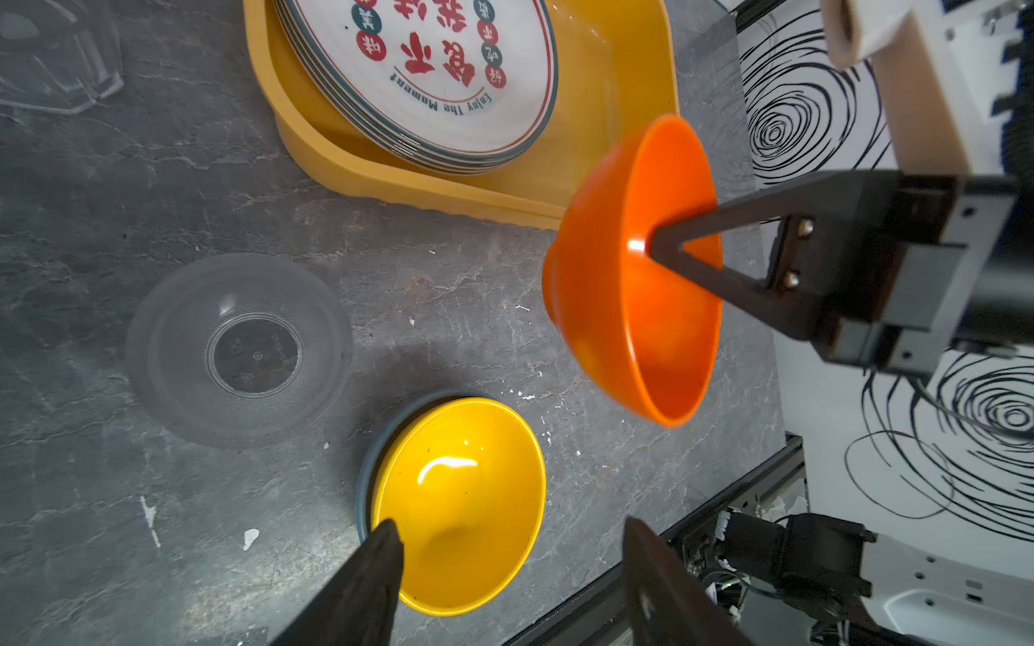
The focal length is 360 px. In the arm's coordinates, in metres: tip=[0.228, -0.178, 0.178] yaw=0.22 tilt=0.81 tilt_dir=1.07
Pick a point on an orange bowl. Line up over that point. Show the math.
Orange bowl: at (594, 288)
Going straight down, the gripper lands at: (373, 449)
Gap right in the picture ≈ 0.050 m
Gap up in the picture ≈ 0.070 m
Picture right, in the arm's axes = (cos(yaw), sin(yaw)) = (cos(0.22), sin(0.22)) = (0.976, 0.218)
Picture up, in the arm's axes = (-sin(yaw), cos(yaw)) = (-0.218, 0.976)
Move = gap right * picture right + gap up * picture up = 0.050 * (0.976, 0.218) + 0.070 * (-0.218, 0.976) = (0.034, 0.079) m
New position = tip + move = (0.228, -0.178) + (0.034, 0.079) = (0.262, -0.099) m
Length of the move = sqrt(0.034^2 + 0.079^2) = 0.086 m
Already lined up (within 0.02 m)? 0.086 >= 0.02, so no
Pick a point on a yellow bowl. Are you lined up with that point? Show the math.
Yellow bowl: at (461, 476)
Going straight down, the gripper lands at: (373, 449)
Gap right in the picture ≈ 0.069 m
Gap up in the picture ≈ -0.031 m
Picture right, in the arm's axes = (cos(yaw), sin(yaw)) = (cos(0.22), sin(0.22)) = (0.976, 0.218)
Picture up, in the arm's axes = (-sin(yaw), cos(yaw)) = (-0.218, 0.976)
Move = gap right * picture right + gap up * picture up = 0.069 * (0.976, 0.218) + (-0.031) * (-0.218, 0.976) = (0.074, -0.015) m
New position = tip + move = (0.228, -0.178) + (0.074, -0.015) = (0.302, -0.193) m
Length of the move = sqrt(0.074^2 + (-0.015)^2) = 0.076 m
Lined up (within 0.02 m)? 0.076 >= 0.02, so no
